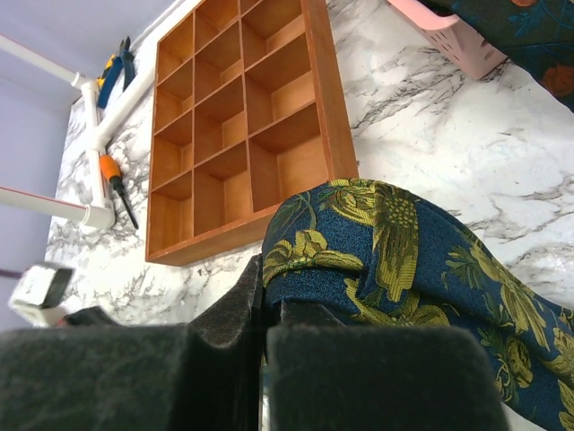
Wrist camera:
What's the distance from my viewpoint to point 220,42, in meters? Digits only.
0.440
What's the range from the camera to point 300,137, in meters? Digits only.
0.354
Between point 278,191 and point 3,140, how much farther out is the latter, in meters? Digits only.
0.412
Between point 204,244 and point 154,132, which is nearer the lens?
point 204,244
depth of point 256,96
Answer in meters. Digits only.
0.385
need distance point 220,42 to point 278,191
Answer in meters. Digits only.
0.222
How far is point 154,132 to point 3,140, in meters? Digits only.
0.553
